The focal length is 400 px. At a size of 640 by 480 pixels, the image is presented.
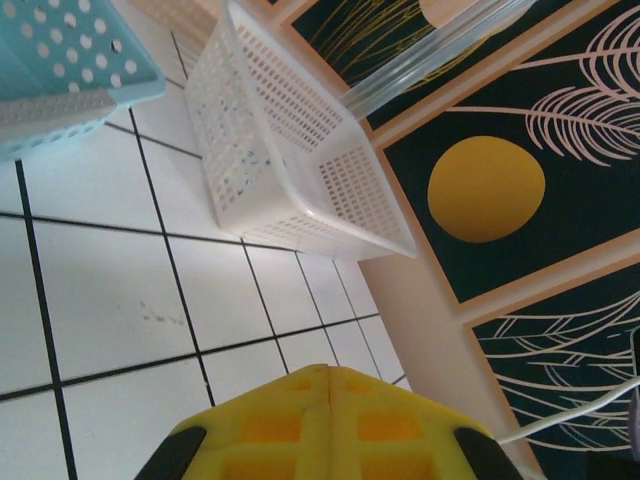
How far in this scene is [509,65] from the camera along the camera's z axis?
64.2cm

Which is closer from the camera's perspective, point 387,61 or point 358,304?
point 358,304

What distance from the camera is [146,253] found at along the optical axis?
0.966 feet

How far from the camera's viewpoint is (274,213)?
0.338 m

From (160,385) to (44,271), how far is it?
0.098 meters

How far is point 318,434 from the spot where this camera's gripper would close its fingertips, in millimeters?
32

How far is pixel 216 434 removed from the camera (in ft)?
0.205

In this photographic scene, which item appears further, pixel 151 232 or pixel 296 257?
pixel 296 257

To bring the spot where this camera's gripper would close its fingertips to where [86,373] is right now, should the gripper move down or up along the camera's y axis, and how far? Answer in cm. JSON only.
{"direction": "down", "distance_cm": 3.9}

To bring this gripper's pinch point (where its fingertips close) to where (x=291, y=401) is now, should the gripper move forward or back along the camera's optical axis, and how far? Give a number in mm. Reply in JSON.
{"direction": "back", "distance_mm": 21}

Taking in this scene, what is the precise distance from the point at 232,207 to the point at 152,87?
133mm

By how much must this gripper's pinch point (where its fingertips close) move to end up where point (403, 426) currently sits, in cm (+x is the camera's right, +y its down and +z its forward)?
(1.4, -0.1, -2.3)

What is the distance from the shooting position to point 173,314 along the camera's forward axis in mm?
289

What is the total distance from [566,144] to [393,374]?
0.434 m

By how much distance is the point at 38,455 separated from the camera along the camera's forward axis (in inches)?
7.24

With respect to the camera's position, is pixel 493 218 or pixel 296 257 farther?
pixel 493 218

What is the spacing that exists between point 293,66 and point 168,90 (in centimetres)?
16.5

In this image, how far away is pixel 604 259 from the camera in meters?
0.561

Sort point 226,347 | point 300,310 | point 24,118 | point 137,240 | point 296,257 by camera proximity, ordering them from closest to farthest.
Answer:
point 24,118 < point 137,240 < point 226,347 < point 300,310 < point 296,257

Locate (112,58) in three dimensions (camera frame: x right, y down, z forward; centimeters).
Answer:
(-13.9, -12.4, 26.5)

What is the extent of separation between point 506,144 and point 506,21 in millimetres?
205

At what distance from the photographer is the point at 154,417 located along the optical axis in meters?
0.240

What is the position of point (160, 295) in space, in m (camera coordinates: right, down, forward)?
(-0.115, 0.039, 0.287)

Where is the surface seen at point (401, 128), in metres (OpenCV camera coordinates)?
(0.153, -0.208, 0.723)

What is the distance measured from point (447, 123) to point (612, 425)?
51.4cm

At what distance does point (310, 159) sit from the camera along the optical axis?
26.11 inches

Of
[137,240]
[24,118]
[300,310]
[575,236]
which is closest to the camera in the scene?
[24,118]
